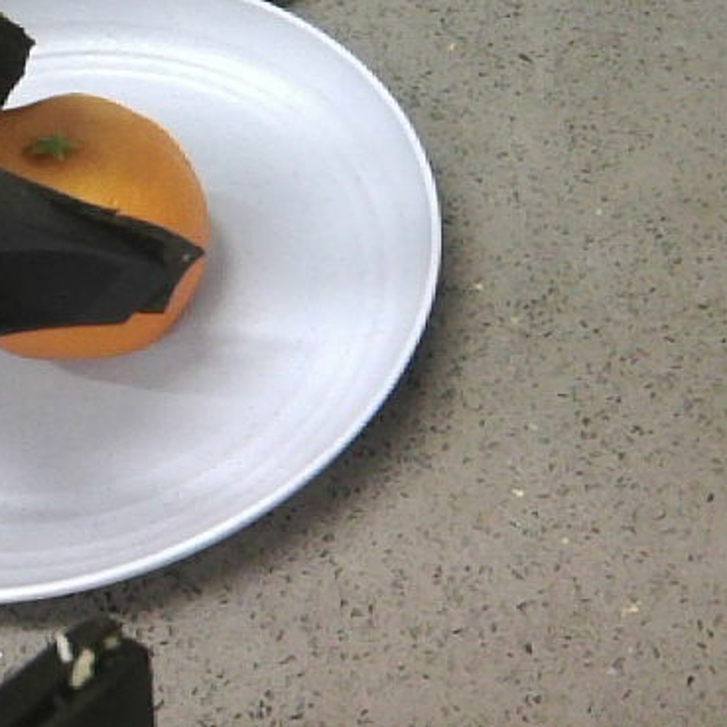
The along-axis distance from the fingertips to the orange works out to 15.4 centimetres.
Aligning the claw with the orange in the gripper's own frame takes 9.2 centimetres left and 4.9 centimetres up.
